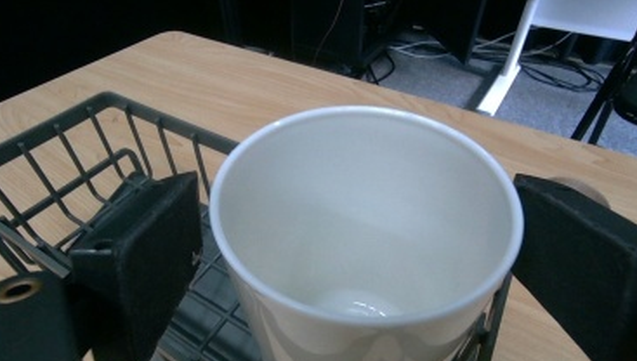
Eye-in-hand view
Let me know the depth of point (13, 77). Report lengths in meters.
0.908 meters
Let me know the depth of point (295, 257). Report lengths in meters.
0.133 meters
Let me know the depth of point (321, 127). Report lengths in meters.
0.117 meters
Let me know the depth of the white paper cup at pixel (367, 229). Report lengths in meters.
0.140 meters
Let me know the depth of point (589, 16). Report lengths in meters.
1.371 meters
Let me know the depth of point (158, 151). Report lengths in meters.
0.347 meters
